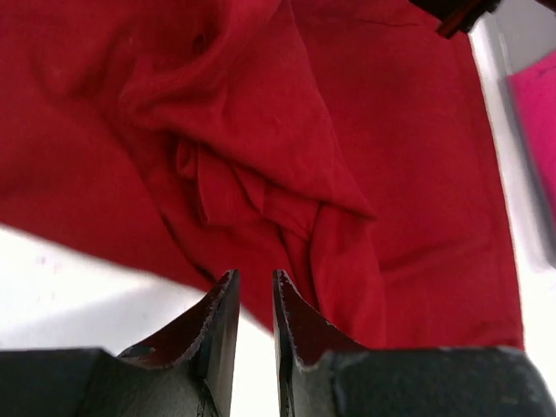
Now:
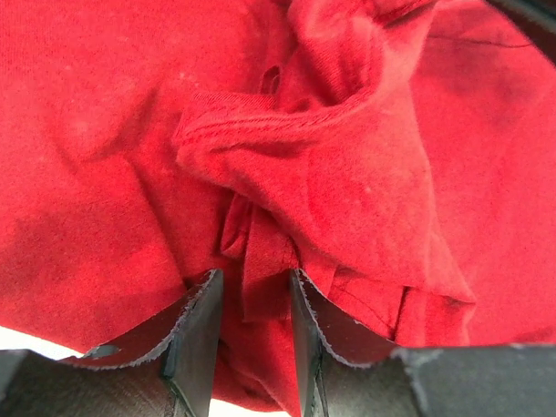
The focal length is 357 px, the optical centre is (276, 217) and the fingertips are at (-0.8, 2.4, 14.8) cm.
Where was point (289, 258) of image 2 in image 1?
[228, 180]
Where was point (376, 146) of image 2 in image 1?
[281, 90]
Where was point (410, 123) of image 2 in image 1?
[306, 74]
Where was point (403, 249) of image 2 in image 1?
[313, 171]
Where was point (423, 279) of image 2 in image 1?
[333, 196]
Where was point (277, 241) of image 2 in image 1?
[219, 167]
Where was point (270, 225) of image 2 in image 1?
[210, 153]
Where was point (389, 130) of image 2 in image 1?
[290, 79]
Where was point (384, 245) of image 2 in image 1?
[298, 167]
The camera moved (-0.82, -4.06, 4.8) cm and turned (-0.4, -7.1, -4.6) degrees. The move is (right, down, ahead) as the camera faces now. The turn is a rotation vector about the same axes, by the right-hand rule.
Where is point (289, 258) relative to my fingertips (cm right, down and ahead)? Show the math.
Match in image 1: (228, 180)
Lens distortion: small
Without the rotation = (228, 180) rotated by (0.4, 7.1, 4.6) degrees = (276, 176)
Parallax in y = 176 - 258 = -82 px
Pixels from centre = 176 - 217 = -41 px
Depth = (focal length * move down - pixels from centre * move ahead) / parallax = (357 * (-4.06) - (-41) * 4.8) / (-82) = (-1449.42 - (-196.8)) / (-82) = -1252.62 / (-82) = 15.3 cm
Right of the camera = (x - centre x) * depth / focal length = (289 - 276) * 15.3 / 357 = 0.6 cm
Down from the camera = (y - centre y) * depth / focal length = (258 - 217) * 15.3 / 357 = 1.8 cm
From the fingertips = (right, down, depth) - fingertips = (0.6, 1.8, 15.3) - (-0.8, 2.4, 14.8) = (1.4, -0.6, 0.5) cm
Between the fingers? maybe
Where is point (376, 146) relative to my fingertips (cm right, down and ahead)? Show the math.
Match in image 1: (281, 90)
Lens distortion: small
Without the rotation = (281, 90) rotated by (0.4, 7.1, 4.6) degrees = (336, 88)
Parallax in y = 88 - 146 = -58 px
Pixels from centre = 88 - 217 = -129 px
Depth = (focal length * move down - pixels from centre * move ahead) / parallax = (357 * (-4.06) - (-129) * 4.8) / (-58) = (-1449.42 - (-619.2)) / (-58) = -830.22 / (-58) = 14.3 cm
Right of the camera = (x - centre x) * depth / focal length = (376 - 276) * 14.3 / 357 = 4.0 cm
Down from the camera = (y - centre y) * depth / focal length = (146 - 217) * 14.3 / 357 = -2.8 cm
From the fingertips = (right, down, depth) - fingertips = (4.0, -2.8, 14.3) - (-0.8, 2.4, 14.8) = (4.8, -5.2, -0.5) cm
Between the fingers? no
